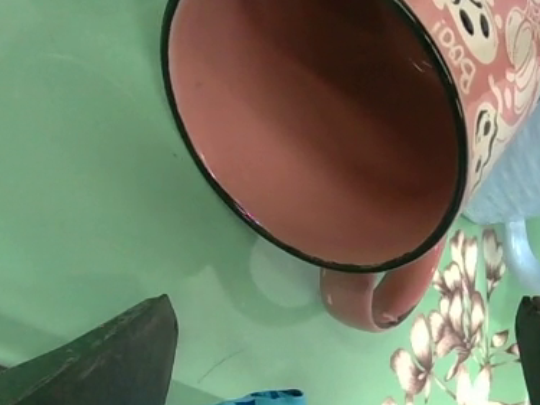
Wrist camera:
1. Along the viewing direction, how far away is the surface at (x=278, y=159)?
18.6 centimeters
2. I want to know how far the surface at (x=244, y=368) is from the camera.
18.9 centimeters
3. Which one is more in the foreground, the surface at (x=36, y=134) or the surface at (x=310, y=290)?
the surface at (x=36, y=134)
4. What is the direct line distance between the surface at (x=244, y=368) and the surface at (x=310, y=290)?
3.7 centimeters
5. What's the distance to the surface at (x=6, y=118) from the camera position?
15.2 centimeters
